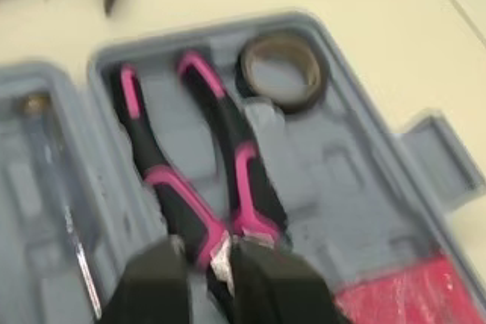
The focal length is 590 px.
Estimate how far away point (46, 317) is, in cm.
20.8
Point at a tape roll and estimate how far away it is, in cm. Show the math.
Location: (288, 47)
Edges: (241, 52), (324, 88)
Size in the image = √((324 - 241)² + (88 - 52)²) = 90 px
Actual size ≈ 4.2 cm
Distance from the camera = focal length · actual size / size in the image = 590 · 4.2 / 90 = 27.5 cm
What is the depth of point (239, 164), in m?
0.242
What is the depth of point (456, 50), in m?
0.313
